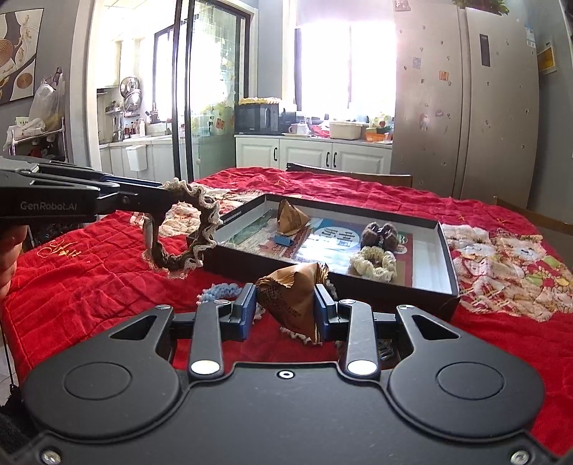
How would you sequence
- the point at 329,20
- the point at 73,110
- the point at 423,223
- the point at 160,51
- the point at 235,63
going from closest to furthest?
the point at 423,223
the point at 73,110
the point at 329,20
the point at 235,63
the point at 160,51

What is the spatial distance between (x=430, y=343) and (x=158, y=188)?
185 mm

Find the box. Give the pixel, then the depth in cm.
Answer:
[444, 247], 31.6 cm

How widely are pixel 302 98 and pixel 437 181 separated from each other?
160.1 cm

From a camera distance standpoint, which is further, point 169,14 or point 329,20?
point 169,14

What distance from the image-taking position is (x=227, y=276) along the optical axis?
312 mm

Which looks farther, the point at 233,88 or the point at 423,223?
the point at 233,88

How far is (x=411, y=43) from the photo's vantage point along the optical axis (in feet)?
3.620

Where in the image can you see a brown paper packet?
[292, 293]

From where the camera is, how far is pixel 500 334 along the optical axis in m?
0.193

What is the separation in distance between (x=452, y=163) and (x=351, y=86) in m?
1.299

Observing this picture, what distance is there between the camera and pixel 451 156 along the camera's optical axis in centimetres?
123.8

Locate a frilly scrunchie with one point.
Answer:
(186, 229)

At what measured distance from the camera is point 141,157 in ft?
8.720

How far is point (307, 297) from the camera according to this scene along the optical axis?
0.124m

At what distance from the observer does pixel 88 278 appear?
287 mm

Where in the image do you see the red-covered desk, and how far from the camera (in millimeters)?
(90, 265), 314 millimeters

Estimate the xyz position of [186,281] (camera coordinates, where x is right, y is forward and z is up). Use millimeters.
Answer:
(-118, 301, -68)

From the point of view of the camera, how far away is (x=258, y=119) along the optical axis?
2139 mm

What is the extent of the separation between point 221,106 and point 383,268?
2355 millimetres

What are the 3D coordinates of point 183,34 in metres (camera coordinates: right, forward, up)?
(-0.796, 1.580, 1.497)
